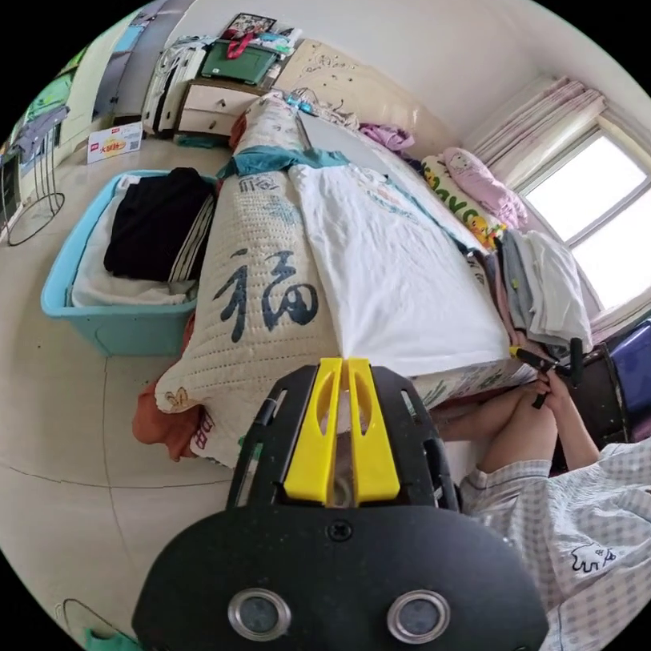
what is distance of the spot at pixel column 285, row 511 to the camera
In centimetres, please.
4.5
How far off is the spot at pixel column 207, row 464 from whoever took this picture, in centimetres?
44.3
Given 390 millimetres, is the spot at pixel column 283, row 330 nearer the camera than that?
Yep.
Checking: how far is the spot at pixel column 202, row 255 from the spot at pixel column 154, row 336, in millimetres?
203
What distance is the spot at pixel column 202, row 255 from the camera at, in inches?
18.1
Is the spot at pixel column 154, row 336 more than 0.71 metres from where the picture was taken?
Nope.
